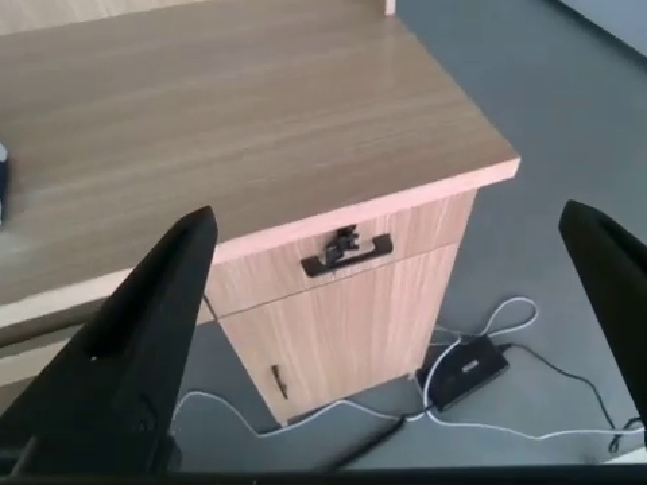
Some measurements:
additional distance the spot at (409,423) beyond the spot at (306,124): 54.0 cm.
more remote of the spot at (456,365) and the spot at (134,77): The spot at (456,365).
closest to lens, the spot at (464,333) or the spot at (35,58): The spot at (35,58).
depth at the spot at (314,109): 52.6 cm.
